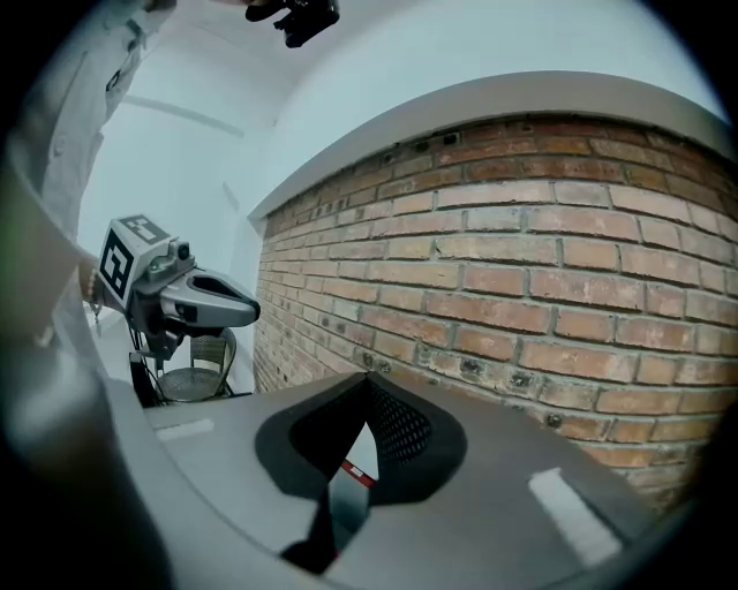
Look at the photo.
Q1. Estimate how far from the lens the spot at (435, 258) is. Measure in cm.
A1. That's 35.8 cm.

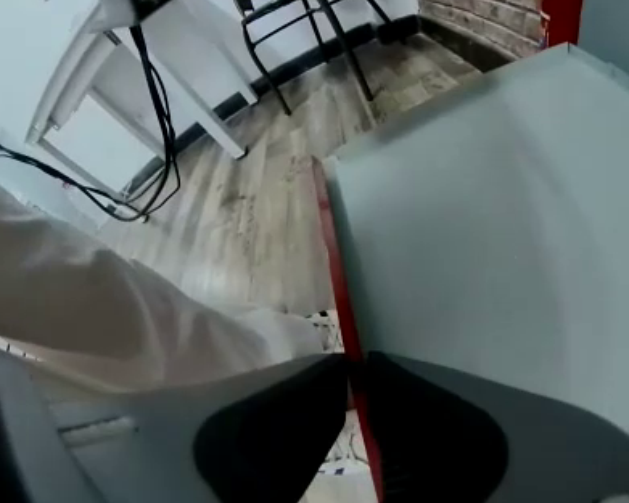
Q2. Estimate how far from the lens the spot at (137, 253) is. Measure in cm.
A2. That's 115.2 cm.

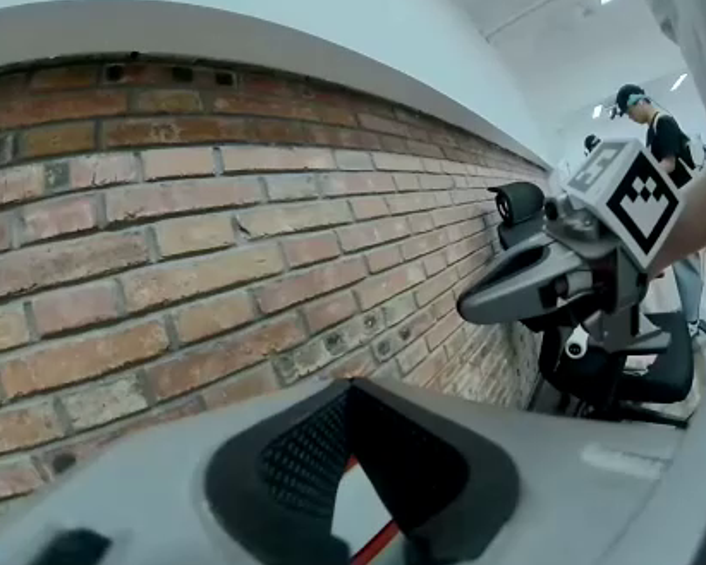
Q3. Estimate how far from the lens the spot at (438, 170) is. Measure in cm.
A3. That's 80.8 cm.

